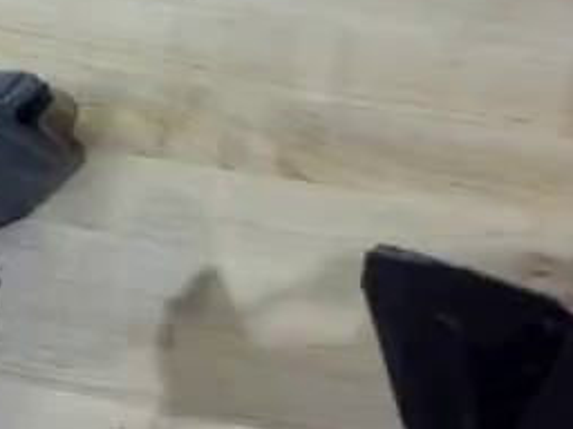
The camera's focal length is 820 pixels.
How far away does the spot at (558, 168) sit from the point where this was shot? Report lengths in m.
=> 0.467 metres
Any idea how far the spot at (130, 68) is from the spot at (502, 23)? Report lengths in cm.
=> 20.9 centimetres
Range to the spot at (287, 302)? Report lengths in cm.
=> 45.2 centimetres
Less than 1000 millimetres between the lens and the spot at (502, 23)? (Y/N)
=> Y
